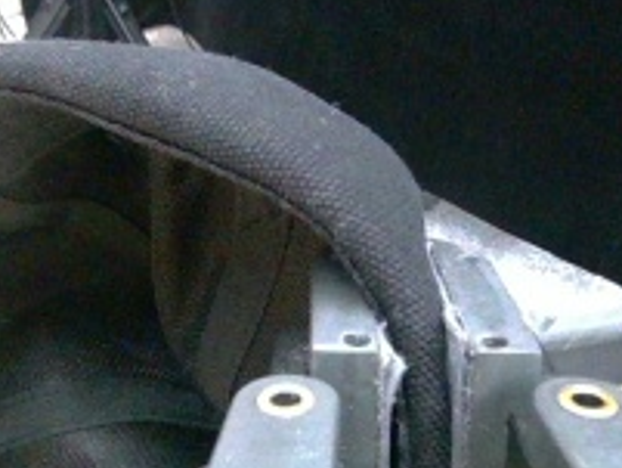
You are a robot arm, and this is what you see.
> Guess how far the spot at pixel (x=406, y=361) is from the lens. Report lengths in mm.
84 mm.
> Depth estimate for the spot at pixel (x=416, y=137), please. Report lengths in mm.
1311 mm.
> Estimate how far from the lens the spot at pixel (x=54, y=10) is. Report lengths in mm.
1372 mm.
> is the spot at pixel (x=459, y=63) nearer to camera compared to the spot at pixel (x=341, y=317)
No.
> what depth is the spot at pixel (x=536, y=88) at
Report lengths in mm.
1123 mm.
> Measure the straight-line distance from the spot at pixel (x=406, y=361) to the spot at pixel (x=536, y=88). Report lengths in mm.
1131 mm.
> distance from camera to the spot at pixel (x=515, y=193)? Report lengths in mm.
1250 mm.
